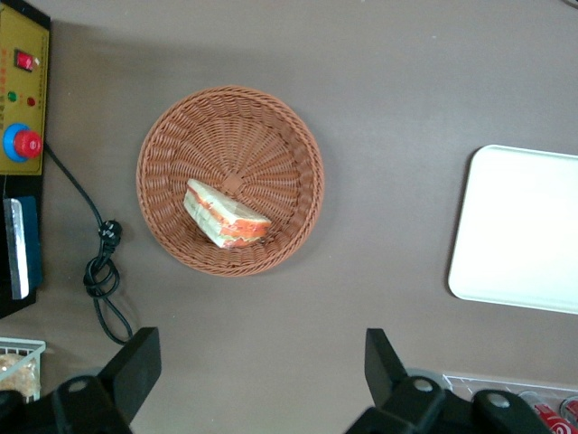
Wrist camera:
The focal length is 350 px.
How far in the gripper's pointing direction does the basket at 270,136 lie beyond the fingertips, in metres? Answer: 0.430 m
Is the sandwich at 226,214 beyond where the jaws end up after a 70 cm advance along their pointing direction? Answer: no
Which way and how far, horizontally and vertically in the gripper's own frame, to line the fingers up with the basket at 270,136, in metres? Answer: left 0.019 m, up 0.122 m
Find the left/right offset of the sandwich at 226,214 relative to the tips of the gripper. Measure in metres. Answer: left 0.076 m
